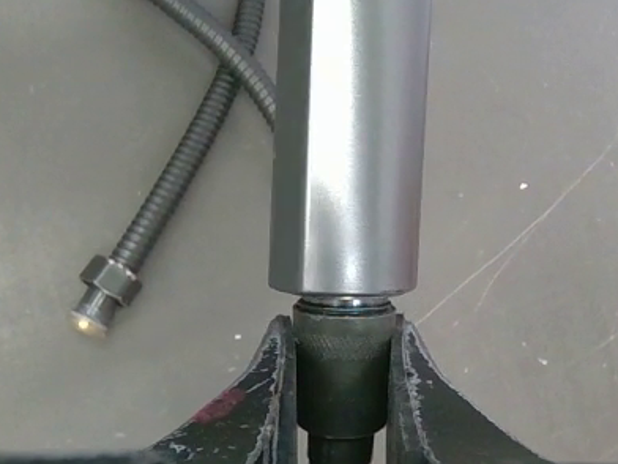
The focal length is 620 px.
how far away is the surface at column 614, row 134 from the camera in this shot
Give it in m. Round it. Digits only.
0.43
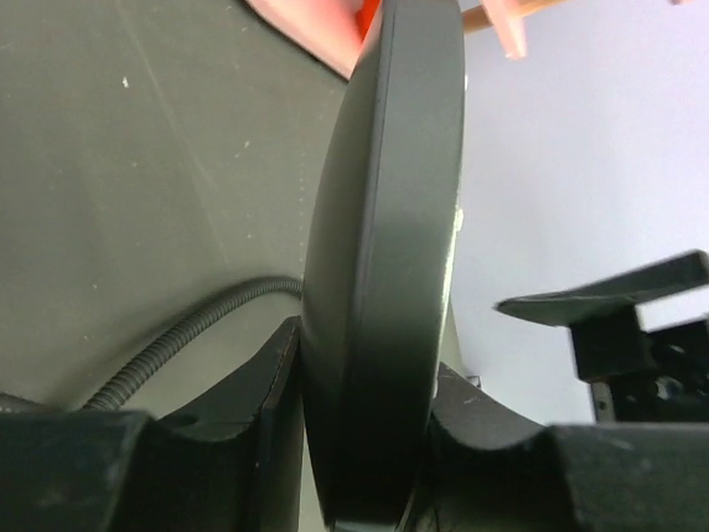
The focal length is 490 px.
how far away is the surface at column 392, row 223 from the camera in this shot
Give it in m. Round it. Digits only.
0.08
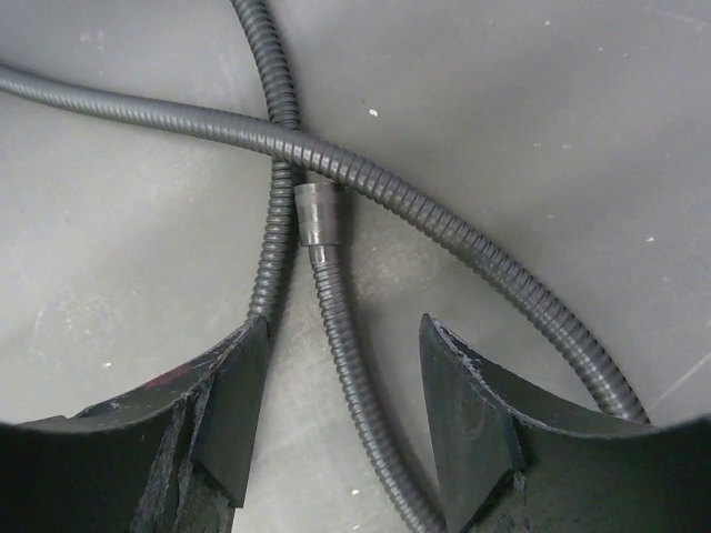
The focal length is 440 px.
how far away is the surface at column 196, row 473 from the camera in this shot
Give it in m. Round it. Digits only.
0.08
